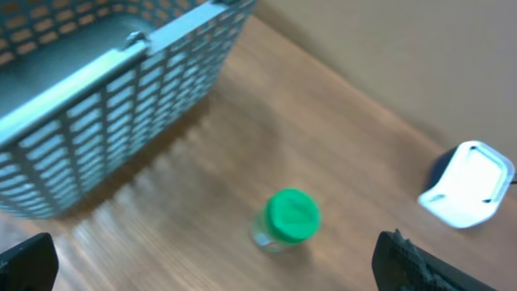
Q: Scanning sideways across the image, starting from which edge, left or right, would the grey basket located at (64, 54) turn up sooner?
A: left
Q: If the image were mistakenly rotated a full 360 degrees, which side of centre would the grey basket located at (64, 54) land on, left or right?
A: left
